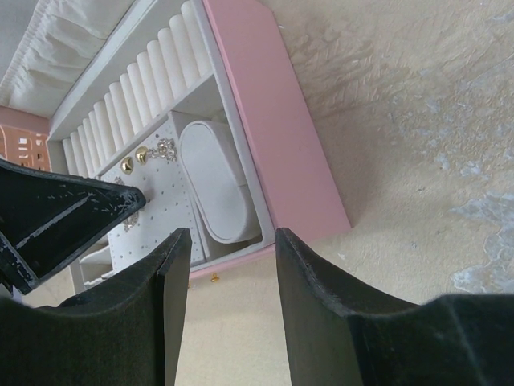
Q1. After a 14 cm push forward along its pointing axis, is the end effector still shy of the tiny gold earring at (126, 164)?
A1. No.

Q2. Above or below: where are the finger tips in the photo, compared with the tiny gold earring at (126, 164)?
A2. Below.

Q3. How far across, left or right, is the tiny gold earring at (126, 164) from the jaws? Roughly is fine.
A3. 8 cm to the left.

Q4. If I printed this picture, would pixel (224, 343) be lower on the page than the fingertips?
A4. Yes.

